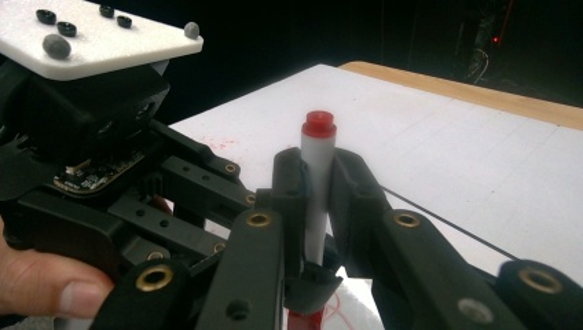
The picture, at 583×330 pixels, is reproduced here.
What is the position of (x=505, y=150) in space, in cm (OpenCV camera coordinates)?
(22.3, -1.5, 30.9)

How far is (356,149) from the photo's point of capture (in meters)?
0.347

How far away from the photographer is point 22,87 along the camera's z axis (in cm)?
7.6

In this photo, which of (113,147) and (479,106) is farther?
(479,106)

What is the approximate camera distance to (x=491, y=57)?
5.296 ft

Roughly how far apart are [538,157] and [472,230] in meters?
0.133

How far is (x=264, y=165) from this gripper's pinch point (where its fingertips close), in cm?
23.8

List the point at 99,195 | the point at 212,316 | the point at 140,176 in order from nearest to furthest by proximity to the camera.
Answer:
the point at 212,316 < the point at 99,195 < the point at 140,176

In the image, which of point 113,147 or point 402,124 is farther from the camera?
point 402,124

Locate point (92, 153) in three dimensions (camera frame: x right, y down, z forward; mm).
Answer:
(-64, -4, 96)

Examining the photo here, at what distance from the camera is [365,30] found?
133.0 centimetres

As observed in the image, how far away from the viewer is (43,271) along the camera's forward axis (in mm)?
90

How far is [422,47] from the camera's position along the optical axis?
1262mm

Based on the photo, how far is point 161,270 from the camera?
0.198ft

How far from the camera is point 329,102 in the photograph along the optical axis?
0.457m

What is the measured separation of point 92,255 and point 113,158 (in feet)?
0.111

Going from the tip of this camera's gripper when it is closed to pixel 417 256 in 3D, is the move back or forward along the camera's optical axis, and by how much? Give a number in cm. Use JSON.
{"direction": "back", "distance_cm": 4.8}

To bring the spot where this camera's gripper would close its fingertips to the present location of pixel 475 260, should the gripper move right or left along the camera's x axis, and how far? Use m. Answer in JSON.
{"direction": "right", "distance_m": 0.122}

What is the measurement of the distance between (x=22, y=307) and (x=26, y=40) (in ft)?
0.256

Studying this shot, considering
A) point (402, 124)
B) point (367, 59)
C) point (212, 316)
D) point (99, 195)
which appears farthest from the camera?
point (367, 59)

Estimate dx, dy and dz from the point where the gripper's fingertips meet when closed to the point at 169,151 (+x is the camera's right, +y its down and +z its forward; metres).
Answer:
(-0.065, -0.013, 0.027)

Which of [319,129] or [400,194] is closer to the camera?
[319,129]

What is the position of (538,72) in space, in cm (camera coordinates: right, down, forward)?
(120.4, -45.1, 144.4)

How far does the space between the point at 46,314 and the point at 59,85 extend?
0.069 m

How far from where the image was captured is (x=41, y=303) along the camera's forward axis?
9.0cm

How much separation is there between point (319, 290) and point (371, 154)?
0.254m

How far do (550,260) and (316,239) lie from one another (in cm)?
20.2
